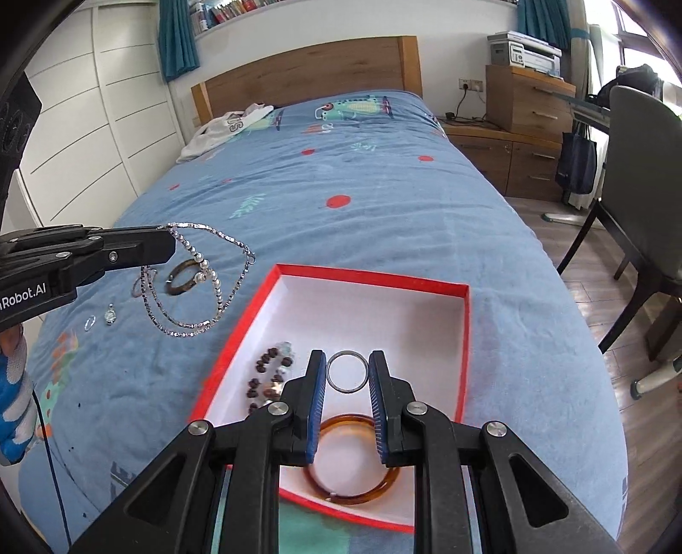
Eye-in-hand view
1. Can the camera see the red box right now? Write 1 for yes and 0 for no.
1
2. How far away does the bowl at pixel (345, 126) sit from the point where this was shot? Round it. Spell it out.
no bowl visible
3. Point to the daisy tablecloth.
no daisy tablecloth in this image
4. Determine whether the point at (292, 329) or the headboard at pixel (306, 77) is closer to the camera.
the point at (292, 329)
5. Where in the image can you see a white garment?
(225, 128)
